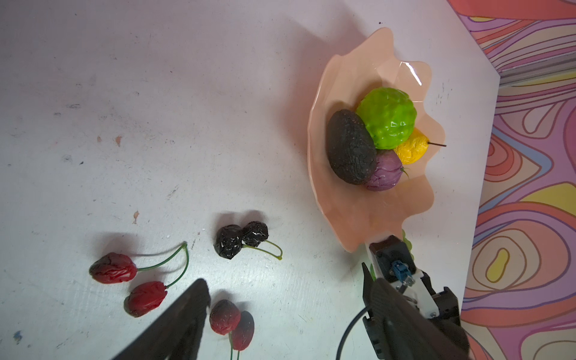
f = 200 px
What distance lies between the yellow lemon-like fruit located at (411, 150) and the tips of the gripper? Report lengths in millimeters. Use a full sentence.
Distance from the claw tips to the yellow lemon-like fruit located at (411, 150) is estimated at 265 millimeters.
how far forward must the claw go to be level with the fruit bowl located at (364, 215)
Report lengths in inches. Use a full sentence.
The along-axis distance from the fingertips to the fruit bowl located at (364, 215) works out to 6.8 inches.
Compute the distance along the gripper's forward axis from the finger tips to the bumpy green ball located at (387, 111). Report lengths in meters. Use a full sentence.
Ignoring sideways offset, the bumpy green ball located at (387, 111) is ahead of the fingertips along the approach axis by 0.184 meters.
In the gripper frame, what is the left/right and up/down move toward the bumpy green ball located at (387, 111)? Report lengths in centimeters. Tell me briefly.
Shift 11.9 centimeters right and 4.5 centimeters up.
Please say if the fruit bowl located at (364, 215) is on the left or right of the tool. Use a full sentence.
Relative to the gripper, the fruit bowl located at (364, 215) is on the right.
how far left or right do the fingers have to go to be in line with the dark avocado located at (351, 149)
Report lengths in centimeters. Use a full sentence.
The TCP must translate sideways to align with the dark avocado located at (351, 149), by 7.5 centimeters right.
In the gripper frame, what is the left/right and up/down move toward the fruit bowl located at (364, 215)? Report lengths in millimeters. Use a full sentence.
It's 111 millimeters right and 87 millimeters down in the gripper's frame.
